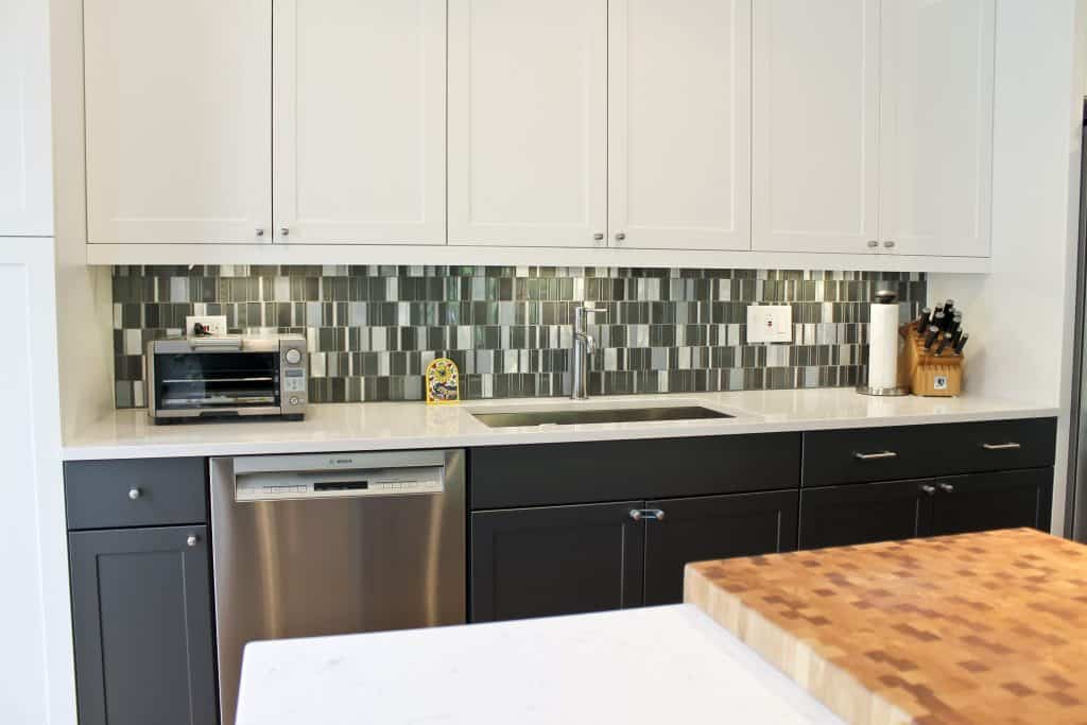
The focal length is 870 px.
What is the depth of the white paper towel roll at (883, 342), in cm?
307.2
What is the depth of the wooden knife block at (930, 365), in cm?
306.1
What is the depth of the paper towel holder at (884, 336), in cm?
307.4
